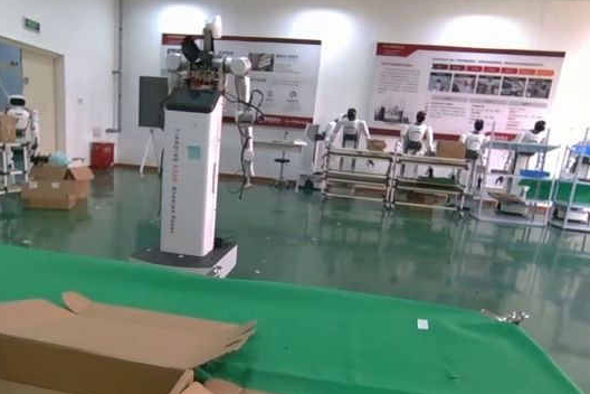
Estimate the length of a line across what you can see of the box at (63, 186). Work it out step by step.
Actual span ≈ 72.4 cm
Edges: (22, 186), (88, 186)
Span in the image = 88 − 22 = 66 px
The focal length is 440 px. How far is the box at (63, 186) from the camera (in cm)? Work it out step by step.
Depth = focal length × actual span / span in the image = 440 × 72.4 / 66 = 482.7 cm
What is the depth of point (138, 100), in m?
6.928
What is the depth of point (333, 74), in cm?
639.3
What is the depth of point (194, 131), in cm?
243.3
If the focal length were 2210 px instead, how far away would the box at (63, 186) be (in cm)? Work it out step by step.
Depth = focal length × actual span / span in the image = 2210 × 72.4 / 66 = 2424.3 cm
